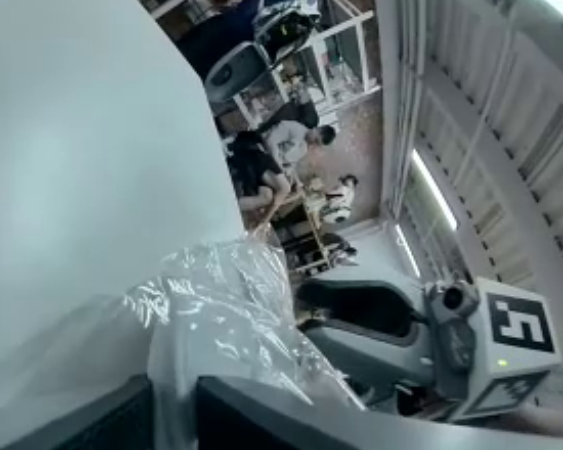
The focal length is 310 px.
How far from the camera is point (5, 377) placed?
2.84 inches

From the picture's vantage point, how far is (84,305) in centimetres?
12.3

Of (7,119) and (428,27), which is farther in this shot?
(428,27)

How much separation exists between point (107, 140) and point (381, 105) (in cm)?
466.6

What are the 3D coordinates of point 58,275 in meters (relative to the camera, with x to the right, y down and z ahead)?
(-0.098, 0.023, 0.113)

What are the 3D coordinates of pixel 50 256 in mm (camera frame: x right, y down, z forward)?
(-102, 15, 111)

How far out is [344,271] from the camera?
26.4cm

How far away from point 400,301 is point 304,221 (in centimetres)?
382.7

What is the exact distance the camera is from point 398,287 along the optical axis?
0.854ft

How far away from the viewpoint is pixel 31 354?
8.6 cm

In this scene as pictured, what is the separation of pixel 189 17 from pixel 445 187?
405.8cm

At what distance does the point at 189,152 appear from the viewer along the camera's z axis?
348 mm

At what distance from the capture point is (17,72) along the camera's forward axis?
0.119 meters

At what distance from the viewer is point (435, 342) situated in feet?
0.758

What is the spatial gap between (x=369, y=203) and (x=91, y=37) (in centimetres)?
649.9

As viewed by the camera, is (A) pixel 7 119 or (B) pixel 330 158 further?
(B) pixel 330 158

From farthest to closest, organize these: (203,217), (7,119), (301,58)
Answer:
(301,58)
(203,217)
(7,119)

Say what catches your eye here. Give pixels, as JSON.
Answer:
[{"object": "film", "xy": [224, 307]}]
